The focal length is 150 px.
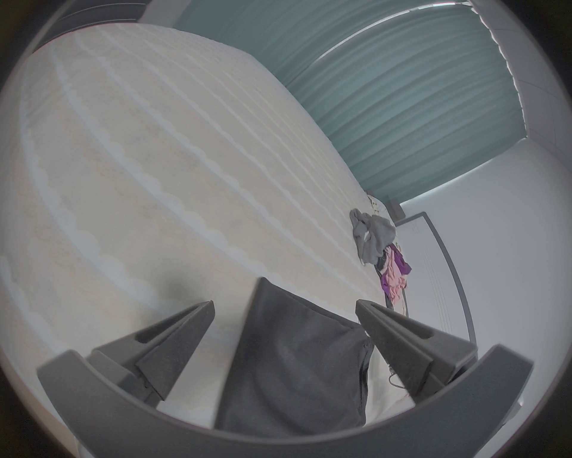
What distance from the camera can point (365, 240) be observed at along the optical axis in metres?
0.461

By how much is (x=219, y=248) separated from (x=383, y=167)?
170.9cm

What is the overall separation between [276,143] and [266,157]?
85 mm

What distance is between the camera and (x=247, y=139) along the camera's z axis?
251mm

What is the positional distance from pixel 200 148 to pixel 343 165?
39.23 inches

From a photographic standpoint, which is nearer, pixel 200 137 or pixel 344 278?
pixel 200 137

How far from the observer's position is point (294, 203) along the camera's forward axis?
28.4 centimetres

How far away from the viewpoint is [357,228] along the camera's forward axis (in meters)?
0.493

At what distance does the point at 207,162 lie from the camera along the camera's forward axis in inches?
6.75

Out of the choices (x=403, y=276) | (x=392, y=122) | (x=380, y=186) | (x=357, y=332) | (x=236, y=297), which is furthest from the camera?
(x=380, y=186)

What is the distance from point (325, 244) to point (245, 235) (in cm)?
18.7

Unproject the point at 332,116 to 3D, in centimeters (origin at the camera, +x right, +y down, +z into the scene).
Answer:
(41.0, -100.1, 115.0)

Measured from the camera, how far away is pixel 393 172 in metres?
1.330

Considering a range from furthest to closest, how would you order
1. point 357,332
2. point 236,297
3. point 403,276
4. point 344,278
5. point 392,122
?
point 392,122 → point 403,276 → point 344,278 → point 357,332 → point 236,297

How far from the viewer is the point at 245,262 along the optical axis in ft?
0.533

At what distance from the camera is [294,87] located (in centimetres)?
104.2

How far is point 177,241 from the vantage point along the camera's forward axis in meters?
0.119

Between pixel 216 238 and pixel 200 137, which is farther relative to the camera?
pixel 200 137

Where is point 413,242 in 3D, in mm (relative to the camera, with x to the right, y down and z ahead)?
(1124, 108, 1112)

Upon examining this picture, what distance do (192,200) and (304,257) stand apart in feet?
0.582

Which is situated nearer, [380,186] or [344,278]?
[344,278]

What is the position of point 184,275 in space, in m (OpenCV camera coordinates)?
(-0.085, 0.038, 0.113)

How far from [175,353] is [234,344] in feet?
0.290
